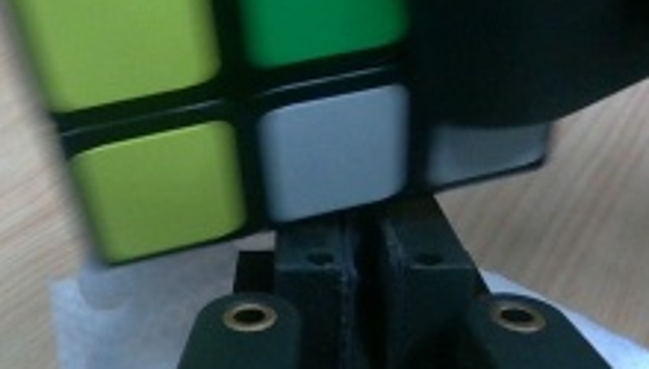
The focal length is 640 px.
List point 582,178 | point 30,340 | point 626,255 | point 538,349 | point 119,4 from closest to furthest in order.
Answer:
point 119,4, point 538,349, point 30,340, point 626,255, point 582,178

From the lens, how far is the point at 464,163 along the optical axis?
63 mm

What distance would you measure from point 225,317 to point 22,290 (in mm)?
116

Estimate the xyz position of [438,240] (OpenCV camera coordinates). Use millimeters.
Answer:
(17, 8, 97)

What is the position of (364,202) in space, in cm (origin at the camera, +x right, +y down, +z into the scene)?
(0.4, 0.2, 6.2)

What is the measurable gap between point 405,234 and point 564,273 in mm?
113

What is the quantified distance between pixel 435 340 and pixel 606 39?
5.4 cm

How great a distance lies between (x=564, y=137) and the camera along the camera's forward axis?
0.237 meters

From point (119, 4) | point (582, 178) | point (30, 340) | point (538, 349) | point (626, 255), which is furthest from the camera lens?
point (582, 178)

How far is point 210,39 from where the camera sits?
0.048 metres

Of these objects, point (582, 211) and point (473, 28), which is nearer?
point (473, 28)

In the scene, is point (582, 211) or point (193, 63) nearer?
point (193, 63)

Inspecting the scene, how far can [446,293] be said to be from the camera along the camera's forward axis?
0.295 ft

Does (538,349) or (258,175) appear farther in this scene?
(538,349)

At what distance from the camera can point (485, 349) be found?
0.080m

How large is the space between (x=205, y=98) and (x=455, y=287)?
0.052 meters

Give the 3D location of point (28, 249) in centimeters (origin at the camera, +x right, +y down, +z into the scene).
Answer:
(-8.8, 1.9, 18.5)

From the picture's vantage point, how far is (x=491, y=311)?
87 mm

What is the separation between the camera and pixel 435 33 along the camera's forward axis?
0.050m

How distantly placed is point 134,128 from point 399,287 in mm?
50

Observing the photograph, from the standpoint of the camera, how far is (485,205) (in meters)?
0.211

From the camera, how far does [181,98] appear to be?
0.050m

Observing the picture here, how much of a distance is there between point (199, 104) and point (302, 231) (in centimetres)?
5.4
